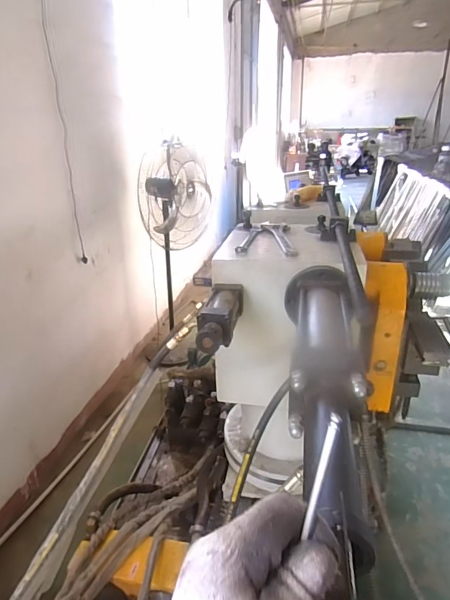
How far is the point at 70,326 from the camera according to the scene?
2.15 meters

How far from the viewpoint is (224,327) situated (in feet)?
2.64

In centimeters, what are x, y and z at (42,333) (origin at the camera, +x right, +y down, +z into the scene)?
(-86.2, 15.7, 191.0)

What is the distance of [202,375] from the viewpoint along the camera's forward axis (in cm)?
176.5

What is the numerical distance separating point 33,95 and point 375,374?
1.81 m

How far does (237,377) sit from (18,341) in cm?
115.7

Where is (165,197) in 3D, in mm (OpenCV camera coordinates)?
(-390, -669, 2639)

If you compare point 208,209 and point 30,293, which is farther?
point 208,209

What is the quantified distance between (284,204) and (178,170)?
1.21 m

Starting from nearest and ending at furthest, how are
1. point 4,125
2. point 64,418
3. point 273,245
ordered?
1. point 273,245
2. point 4,125
3. point 64,418

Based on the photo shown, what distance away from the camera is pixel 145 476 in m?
1.58

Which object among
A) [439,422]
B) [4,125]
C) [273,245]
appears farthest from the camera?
[439,422]

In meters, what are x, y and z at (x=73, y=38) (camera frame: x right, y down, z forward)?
(-0.776, -1.342, 2.074)

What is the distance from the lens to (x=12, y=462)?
1757 millimetres

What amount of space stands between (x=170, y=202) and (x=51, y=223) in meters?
0.88

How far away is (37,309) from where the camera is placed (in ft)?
6.08

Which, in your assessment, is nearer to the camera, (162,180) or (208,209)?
(162,180)

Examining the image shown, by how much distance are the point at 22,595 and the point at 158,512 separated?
545 millimetres

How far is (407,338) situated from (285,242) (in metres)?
0.47

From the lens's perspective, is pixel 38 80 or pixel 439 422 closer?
pixel 38 80

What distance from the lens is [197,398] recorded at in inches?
65.72

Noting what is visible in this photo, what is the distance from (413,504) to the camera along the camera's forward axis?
182.0cm

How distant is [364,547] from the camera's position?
368mm
